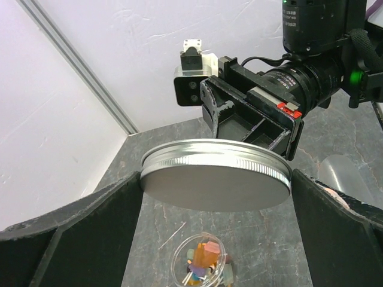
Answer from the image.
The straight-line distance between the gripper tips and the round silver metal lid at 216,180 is 2 cm.
